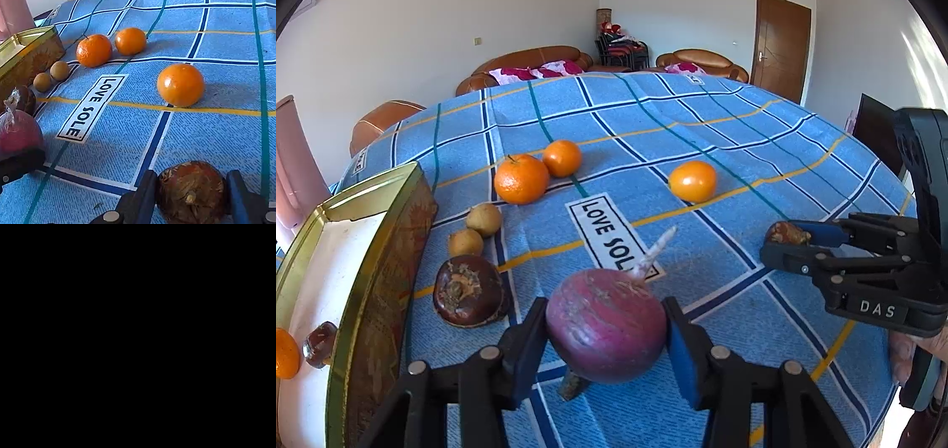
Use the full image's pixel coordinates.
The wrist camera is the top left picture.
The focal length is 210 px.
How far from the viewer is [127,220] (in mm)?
77

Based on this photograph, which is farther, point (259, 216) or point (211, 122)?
point (211, 122)

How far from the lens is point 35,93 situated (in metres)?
0.270

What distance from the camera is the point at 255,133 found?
134 millimetres

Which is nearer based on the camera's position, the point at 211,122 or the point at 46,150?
the point at 211,122

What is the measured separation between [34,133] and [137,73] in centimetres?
12.5

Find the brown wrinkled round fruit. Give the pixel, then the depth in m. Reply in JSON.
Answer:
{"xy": [193, 196], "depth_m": 0.092}

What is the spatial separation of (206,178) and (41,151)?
0.398 feet

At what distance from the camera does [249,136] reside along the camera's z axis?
0.134 meters

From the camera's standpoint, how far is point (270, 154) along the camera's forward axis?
4.66 inches

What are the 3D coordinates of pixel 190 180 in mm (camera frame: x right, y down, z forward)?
(25, 34, 99)

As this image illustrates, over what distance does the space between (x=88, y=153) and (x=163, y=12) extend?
278 mm

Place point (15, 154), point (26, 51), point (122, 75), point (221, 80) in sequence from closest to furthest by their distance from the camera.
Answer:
point (15, 154) → point (221, 80) → point (122, 75) → point (26, 51)

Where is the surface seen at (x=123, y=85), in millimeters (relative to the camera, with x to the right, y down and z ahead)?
(-16, -27, 220)

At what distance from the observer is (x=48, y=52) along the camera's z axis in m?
0.311

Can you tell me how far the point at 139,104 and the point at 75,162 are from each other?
0.075m

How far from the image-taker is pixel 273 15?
25.1 cm

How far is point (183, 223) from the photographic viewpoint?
94 mm
